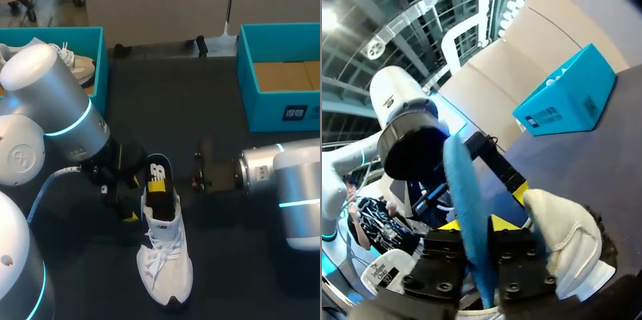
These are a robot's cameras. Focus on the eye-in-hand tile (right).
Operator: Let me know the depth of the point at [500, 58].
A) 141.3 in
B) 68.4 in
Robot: B
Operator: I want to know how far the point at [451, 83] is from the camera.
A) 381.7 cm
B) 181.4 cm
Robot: B
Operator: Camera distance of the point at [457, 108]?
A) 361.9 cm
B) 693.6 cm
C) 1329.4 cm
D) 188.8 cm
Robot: D
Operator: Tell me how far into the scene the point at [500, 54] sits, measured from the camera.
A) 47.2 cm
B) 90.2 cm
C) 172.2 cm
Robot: C
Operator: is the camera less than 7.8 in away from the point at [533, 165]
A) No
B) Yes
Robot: A
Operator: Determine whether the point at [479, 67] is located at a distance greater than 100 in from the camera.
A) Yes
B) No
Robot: B
